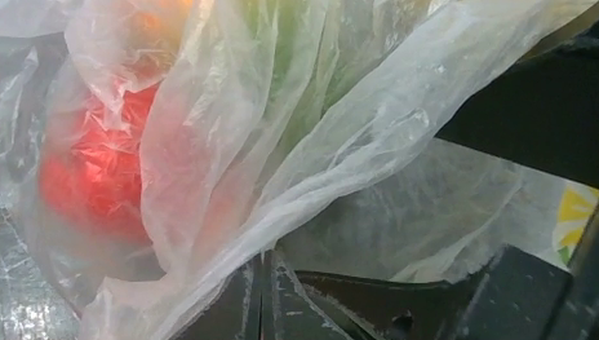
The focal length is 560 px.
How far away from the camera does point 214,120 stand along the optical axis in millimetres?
165

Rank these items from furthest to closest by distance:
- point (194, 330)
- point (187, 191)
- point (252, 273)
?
point (187, 191) > point (252, 273) > point (194, 330)

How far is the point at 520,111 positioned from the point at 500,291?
0.324 feet

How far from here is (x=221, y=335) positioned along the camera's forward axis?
0.089 m

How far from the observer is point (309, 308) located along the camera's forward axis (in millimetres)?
103

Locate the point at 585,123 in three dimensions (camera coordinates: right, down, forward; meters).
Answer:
(0.087, -0.014, 0.175)

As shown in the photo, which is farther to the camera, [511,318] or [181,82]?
[181,82]

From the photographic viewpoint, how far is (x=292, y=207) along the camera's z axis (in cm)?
13.0

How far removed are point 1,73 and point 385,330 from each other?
6.22 inches

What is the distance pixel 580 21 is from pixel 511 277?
102 mm

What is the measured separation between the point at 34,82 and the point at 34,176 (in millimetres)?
34

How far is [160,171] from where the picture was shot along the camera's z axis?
0.161m

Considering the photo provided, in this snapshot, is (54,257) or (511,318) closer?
(511,318)

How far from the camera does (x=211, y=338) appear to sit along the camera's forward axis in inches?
3.46

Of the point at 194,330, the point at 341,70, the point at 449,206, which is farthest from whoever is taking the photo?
the point at 449,206

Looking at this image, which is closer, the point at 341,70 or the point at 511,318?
the point at 511,318

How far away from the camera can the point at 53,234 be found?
0.197 m

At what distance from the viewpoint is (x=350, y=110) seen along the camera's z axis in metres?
0.147

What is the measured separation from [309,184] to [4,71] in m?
0.130

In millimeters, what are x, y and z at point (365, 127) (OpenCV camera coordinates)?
(17, -11, 143)

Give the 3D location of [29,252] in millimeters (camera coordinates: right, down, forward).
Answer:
(-103, 31, 205)

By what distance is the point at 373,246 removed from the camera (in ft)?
0.800

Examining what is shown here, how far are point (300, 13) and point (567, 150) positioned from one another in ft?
0.312
